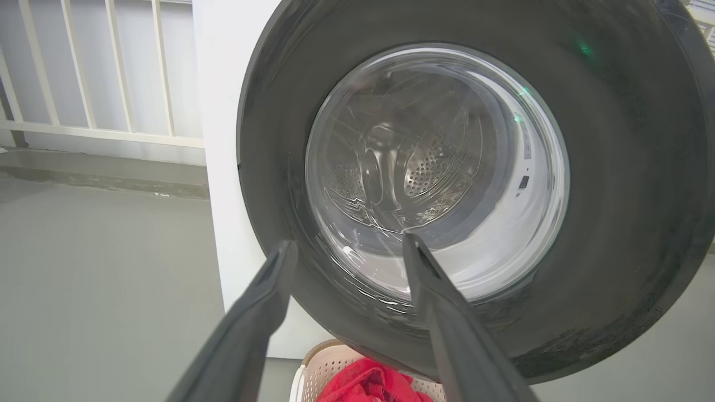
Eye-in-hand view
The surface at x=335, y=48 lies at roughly 30.8 cm from the camera.
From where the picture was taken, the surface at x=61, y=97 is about 104.7 cm away.
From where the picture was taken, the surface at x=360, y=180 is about 43.5 cm away.
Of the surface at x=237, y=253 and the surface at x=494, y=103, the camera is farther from the surface at x=237, y=253.
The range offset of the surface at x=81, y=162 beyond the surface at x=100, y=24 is 25.2 cm.
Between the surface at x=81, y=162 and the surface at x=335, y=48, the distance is 148.7 cm.
